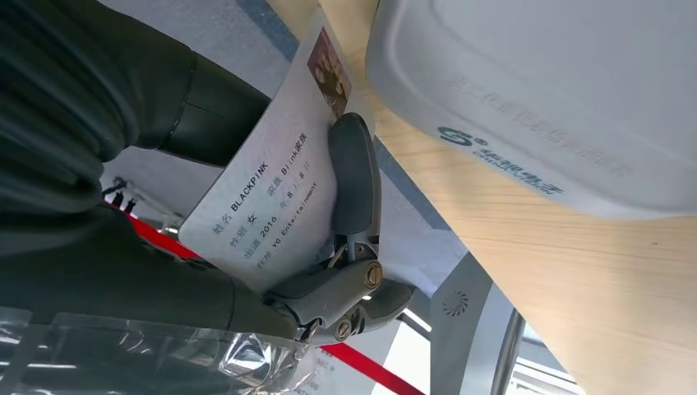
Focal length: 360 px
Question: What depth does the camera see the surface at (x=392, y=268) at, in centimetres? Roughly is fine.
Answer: Approximately 321 cm.

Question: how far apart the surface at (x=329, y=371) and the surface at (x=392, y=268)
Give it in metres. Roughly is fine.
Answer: I get 1.04 m.

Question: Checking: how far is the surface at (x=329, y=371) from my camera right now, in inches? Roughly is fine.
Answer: Estimated at 119 in.

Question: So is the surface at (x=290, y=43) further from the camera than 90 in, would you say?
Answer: No

